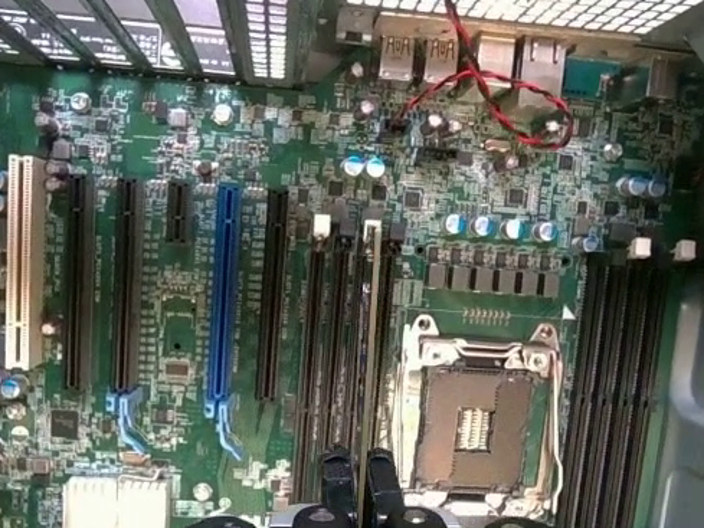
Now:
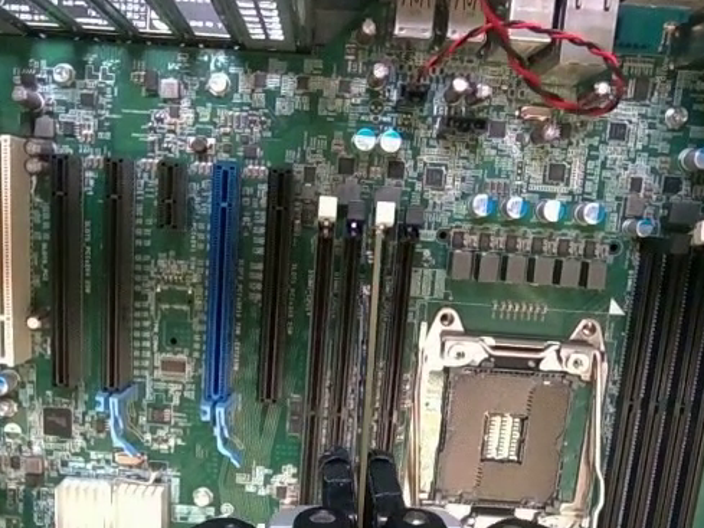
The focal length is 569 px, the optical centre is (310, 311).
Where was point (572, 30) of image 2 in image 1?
[528, 79]
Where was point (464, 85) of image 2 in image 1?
[438, 121]
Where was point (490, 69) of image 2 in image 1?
[459, 108]
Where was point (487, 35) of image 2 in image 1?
[460, 79]
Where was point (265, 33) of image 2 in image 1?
[268, 72]
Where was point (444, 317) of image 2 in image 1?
[421, 322]
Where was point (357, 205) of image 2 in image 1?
[348, 222]
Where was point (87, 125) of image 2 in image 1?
[100, 149]
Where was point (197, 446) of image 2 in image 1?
[198, 444]
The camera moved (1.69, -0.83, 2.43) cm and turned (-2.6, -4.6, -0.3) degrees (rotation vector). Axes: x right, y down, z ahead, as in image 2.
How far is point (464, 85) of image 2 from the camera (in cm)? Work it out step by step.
In image 1: (438, 121)
Lens distortion: small
With the camera's turn undone = (438, 121) rotated by (2.6, 4.6, 0.3) degrees = (491, 88)
Shift in x = 491 − 464 = 27 px
Pixels from centre = 491 − 310 = 181 px
Depth = (focal length × move right − pixels from centre × move ahead) / shift = (569 × 1.69 − 181 × 2.43) / 27 = (961.61 − 439.83) / 27 = 521.78 / 27 = 19.3 cm
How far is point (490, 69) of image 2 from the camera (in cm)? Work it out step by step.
In image 1: (459, 108)
Lens distortion: small
With the camera's turn undone = (459, 108) rotated by (2.6, 4.6, 0.3) degrees = (513, 74)
Shift in x = 513 − 490 = 23 px
Pixels from centre = 513 − 310 = 203 px
Depth = (focal length × move right − pixels from centre × move ahead) / shift = (569 × 1.69 − 203 × 2.43) / 23 = (961.61 − 493.29) / 23 = 468.32 / 23 = 20.4 cm
